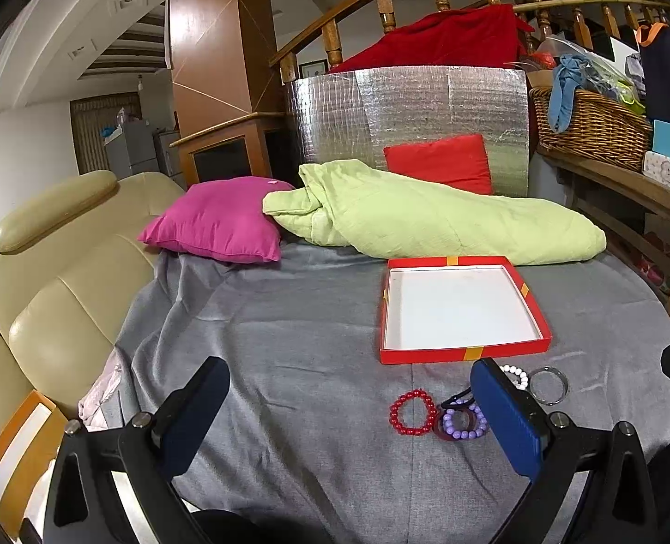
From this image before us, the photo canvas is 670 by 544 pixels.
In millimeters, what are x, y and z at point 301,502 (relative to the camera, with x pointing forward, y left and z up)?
(233, 40, -251)

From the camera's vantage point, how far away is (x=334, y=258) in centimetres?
71.2

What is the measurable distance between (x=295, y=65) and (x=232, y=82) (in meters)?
0.347

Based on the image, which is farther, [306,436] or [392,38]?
[392,38]

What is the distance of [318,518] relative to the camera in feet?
0.704

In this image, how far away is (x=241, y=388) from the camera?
38.5cm

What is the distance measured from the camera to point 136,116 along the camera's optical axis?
3.236 meters

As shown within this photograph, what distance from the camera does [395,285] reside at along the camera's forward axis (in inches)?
22.17

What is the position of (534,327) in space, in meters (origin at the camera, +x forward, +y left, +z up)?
(0.375, -0.328, -0.091)

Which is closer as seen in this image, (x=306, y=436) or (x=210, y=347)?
(x=306, y=436)

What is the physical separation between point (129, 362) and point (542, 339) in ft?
2.422

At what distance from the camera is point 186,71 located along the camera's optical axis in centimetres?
84.3

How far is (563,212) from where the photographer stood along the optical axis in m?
0.525

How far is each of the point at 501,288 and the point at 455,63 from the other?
0.927 metres

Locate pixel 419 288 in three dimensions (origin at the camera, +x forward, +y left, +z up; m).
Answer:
(0.537, -0.165, -0.031)

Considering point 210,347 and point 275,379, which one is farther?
point 210,347

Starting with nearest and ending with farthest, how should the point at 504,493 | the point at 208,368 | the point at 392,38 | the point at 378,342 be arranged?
the point at 208,368 < the point at 504,493 < the point at 378,342 < the point at 392,38

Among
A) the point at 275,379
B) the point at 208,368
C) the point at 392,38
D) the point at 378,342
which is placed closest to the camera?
the point at 208,368

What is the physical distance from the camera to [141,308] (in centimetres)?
56.5

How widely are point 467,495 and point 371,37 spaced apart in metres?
3.286

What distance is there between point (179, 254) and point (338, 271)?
17.47 inches

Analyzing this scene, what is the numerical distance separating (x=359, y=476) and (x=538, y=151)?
1.291 m

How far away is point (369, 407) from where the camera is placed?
33.3cm
